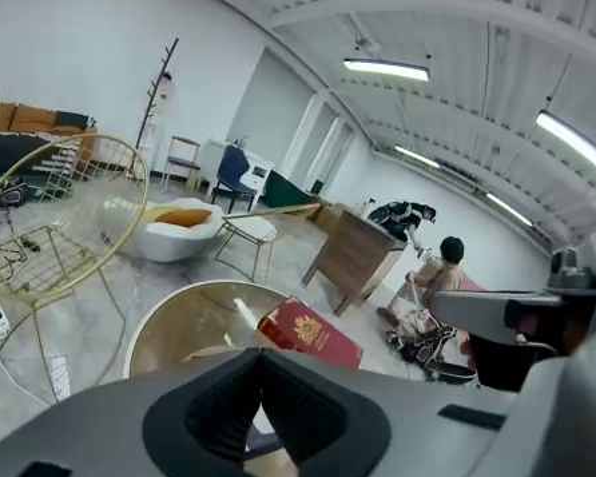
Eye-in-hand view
the wooden cabinet distance from lens ... 5.1 ft
the point at 207,265 to the point at 370,87 straight line ... 13.2 ft
